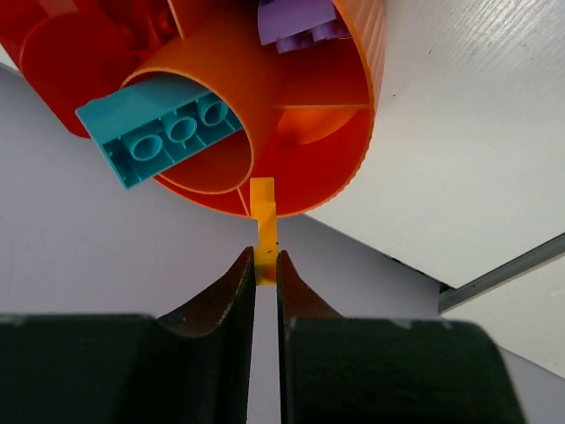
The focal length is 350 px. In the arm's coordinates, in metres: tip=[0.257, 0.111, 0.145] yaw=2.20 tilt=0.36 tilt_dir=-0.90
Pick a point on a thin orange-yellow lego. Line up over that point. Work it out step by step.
Thin orange-yellow lego: at (263, 216)
Where the gripper would land: (338, 108)
Offset right in the picture ≈ -0.002 m
Offset up in the picture ≈ 0.021 m, after correcting for the viewing angle (in raw pixels, the point is below the landing spot)
Picture right, in the arm's axes = (cos(yaw), sin(yaw)) = (cos(2.20), sin(2.20)) = (-0.589, 0.808)
Picture up, in the arm's axes = (-sin(yaw), cos(yaw)) = (-0.808, -0.589)
Move = offset right · picture right + offset up · picture up = -0.002 · (-0.589, 0.808) + 0.021 · (-0.808, -0.589) = (-0.016, -0.014) m
Target = tip + move = (0.257, 0.111) + (-0.016, -0.014) = (0.241, 0.097) m
Length of the move = √((-0.016)² + (-0.014)²) = 0.021 m
Lined up before moving (within 0.02 m)? 0.021 ≥ 0.02, so no
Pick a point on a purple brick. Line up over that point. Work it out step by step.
Purple brick: at (296, 19)
Where the gripper would land: (338, 108)
Offset right in the picture ≈ -0.009 m
Offset up in the picture ≈ 0.074 m
Picture right, in the arm's axes = (cos(yaw), sin(yaw)) = (cos(2.20), sin(2.20)) = (-0.589, 0.808)
Picture up, in the arm's axes = (-sin(yaw), cos(yaw)) = (-0.808, -0.589)
Move = offset right · picture right + offset up · picture up = -0.009 · (-0.589, 0.808) + 0.074 · (-0.808, -0.589) = (-0.054, -0.051) m
Target = tip + move = (0.257, 0.111) + (-0.054, -0.051) = (0.203, 0.060) m
Length of the move = √((-0.054)² + (-0.051)²) = 0.074 m
Lined up before moving (within 0.02 m)? 0.074 ≥ 0.02, so no
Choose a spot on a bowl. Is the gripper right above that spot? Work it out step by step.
Bowl: at (327, 150)
Where the gripper would land: (338, 108)
Offset right in the picture ≈ 0.001 m
Offset up in the picture ≈ -0.016 m
Picture right, in the arm's axes = (cos(yaw), sin(yaw)) = (cos(2.20), sin(2.20)) = (-0.589, 0.808)
Picture up, in the arm's axes = (-sin(yaw), cos(yaw)) = (-0.808, -0.589)
Move = offset right · picture right + offset up · picture up = 0.001 · (-0.589, 0.808) + (-0.016) · (-0.808, -0.589) = (0.012, 0.010) m
Target = tip + move = (0.257, 0.111) + (0.012, 0.010) = (0.269, 0.121) m
Length of the move = √(0.012² + 0.010²) = 0.016 m
Lined up (within 0.02 m)? 0.016 < 0.02, so yes
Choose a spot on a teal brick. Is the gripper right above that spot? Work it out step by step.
Teal brick: at (163, 136)
Where the gripper would land: (338, 108)
Offset right in the picture ≈ -0.055 m
Offset up in the picture ≈ 0.034 m, after correcting for the viewing angle (in raw pixels, the point is below the landing spot)
Picture right, in the arm's axes = (cos(yaw), sin(yaw)) = (cos(2.20), sin(2.20)) = (-0.589, 0.808)
Picture up, in the arm's axes = (-sin(yaw), cos(yaw)) = (-0.808, -0.589)
Move = offset right · picture right + offset up · picture up = -0.055 · (-0.589, 0.808) + 0.034 · (-0.808, -0.589) = (0.005, -0.064) m
Target = tip + move = (0.257, 0.111) + (0.005, -0.064) = (0.262, 0.047) m
Length of the move = √(0.005² + (-0.064)²) = 0.064 m
Lined up (within 0.02 m)? 0.064 ≥ 0.02, so no
